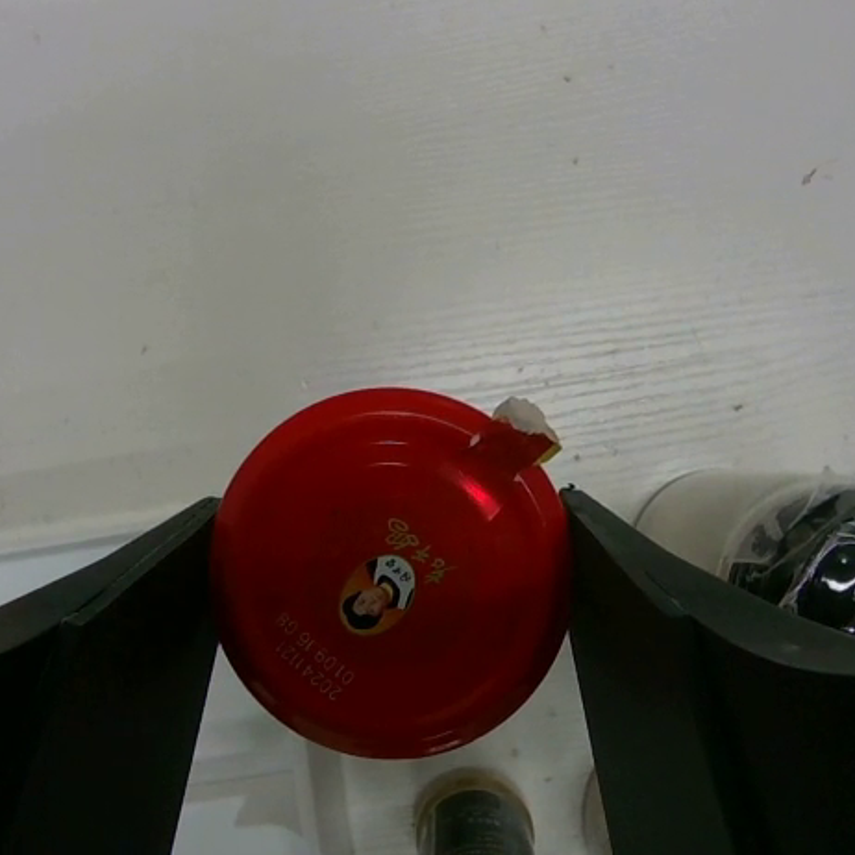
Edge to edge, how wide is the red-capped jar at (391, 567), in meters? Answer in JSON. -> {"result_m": 0.06}
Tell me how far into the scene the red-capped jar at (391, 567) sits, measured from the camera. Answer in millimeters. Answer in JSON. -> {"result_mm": 122}
